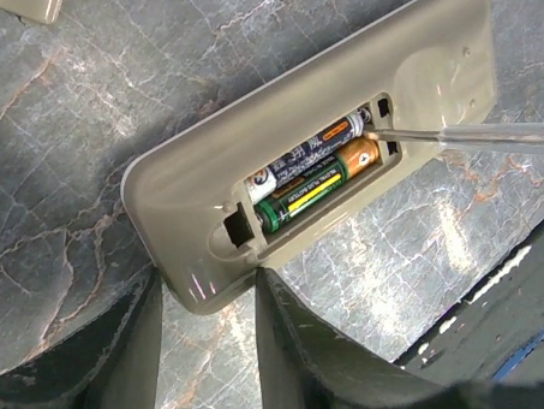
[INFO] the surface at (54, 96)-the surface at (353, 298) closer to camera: surface at (54, 96)
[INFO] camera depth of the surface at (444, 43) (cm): 16.1
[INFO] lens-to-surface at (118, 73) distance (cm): 12.8
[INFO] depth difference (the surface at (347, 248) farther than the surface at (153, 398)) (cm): 7.4
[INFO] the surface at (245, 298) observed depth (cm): 17.2
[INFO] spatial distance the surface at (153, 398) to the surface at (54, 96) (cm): 7.6
